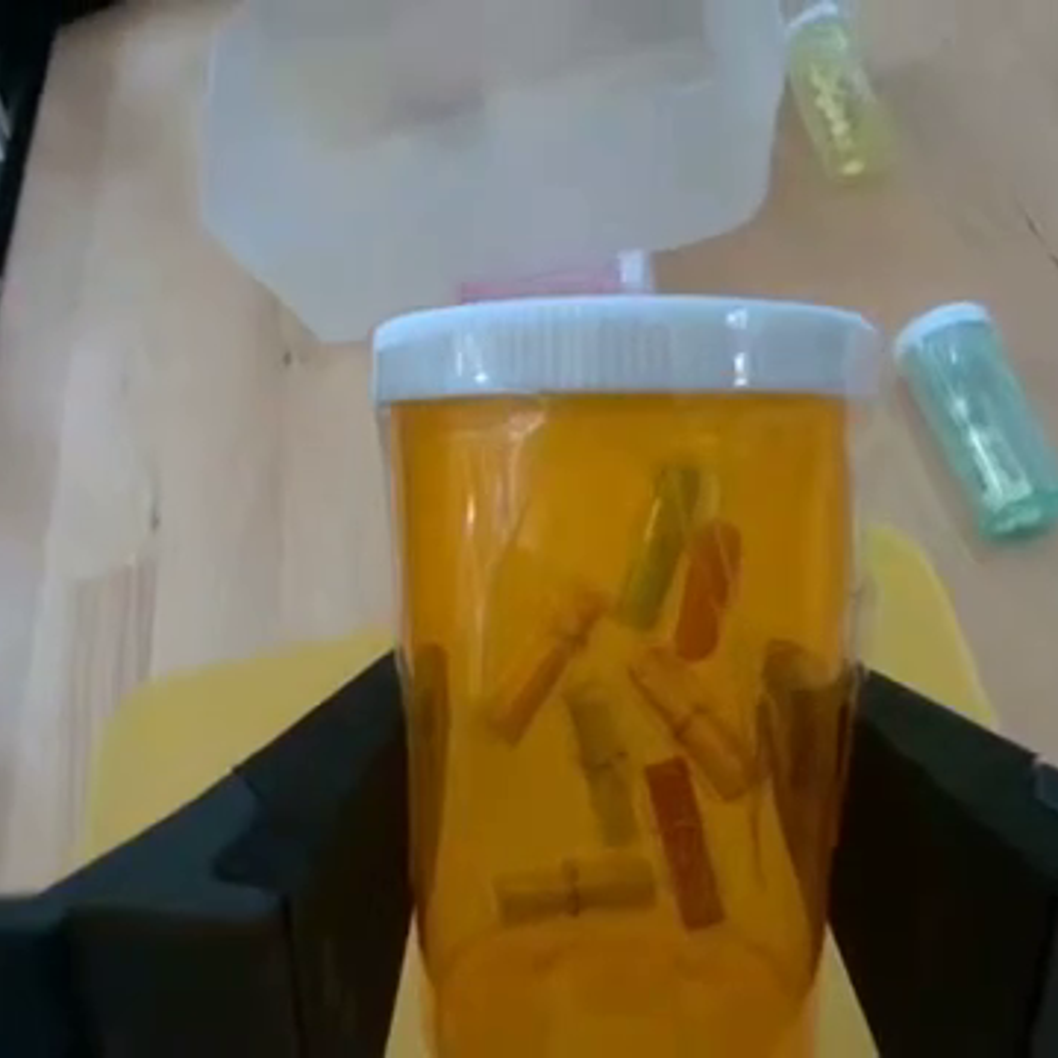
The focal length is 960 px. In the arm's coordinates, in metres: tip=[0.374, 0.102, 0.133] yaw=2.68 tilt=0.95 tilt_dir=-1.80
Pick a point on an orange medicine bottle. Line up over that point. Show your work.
Orange medicine bottle: at (618, 615)
Going straight down, the gripper lands at: (625, 694)
Error right in the image ≈ 0.006 m
Error up in the image ≈ -0.008 m, after correcting for the viewing angle (in raw pixels, the point is above the landing spot)
Image right, in the arm's axes = (cos(yaw), sin(yaw)) = (cos(2.68), sin(2.68)) = (-0.895, 0.445)
Image up, in the arm's axes = (-sin(yaw), cos(yaw)) = (-0.445, -0.895)
Move = error right × image right + error up × image up = 0.006 × (-0.895, 0.445) + (-0.008) × (-0.445, -0.895) = (-0.002, 0.010) m
Target = tip + move = (0.374, 0.102) + (-0.002, 0.010) = (0.372, 0.112) m
Distance to move = √((-0.002)² + 0.010²) = 0.010 m
Lined up before the move (within 0.02 m)? 0.010 < 0.02, so yes
